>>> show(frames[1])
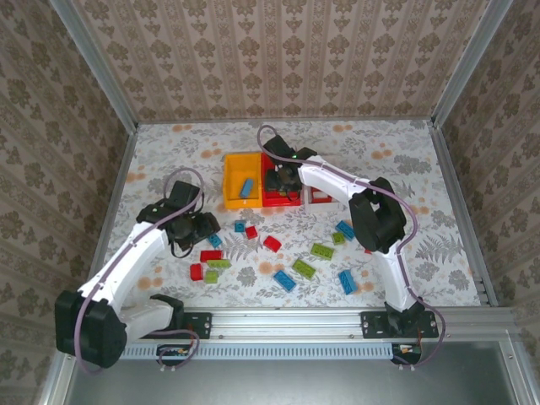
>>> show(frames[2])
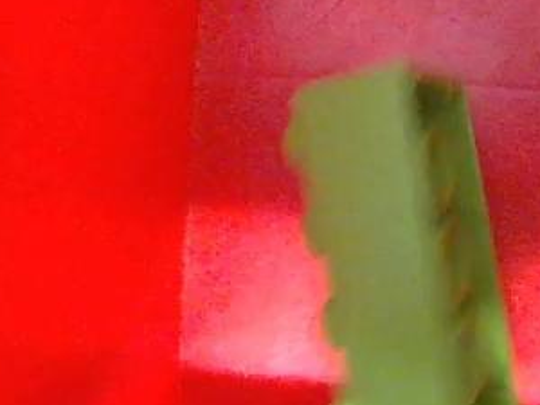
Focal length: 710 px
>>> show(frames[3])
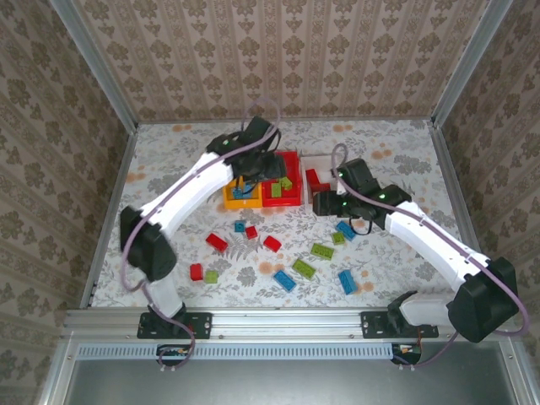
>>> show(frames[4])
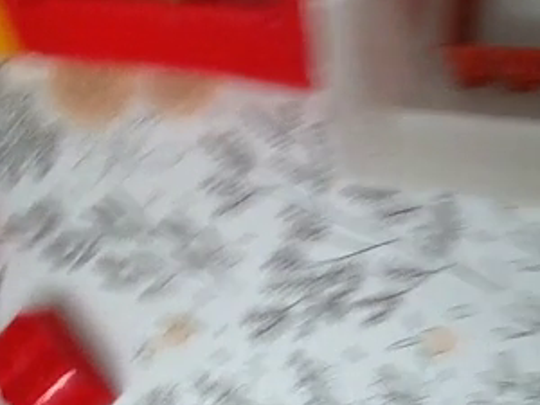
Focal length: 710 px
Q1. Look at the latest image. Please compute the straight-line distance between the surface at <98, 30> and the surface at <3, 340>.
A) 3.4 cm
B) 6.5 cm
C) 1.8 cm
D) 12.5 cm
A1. D

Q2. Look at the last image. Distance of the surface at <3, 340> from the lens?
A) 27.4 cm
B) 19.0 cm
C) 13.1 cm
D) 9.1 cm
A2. A

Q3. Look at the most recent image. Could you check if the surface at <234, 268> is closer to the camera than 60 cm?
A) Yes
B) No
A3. A

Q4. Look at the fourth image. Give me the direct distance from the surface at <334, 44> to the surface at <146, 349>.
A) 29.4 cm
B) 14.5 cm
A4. B

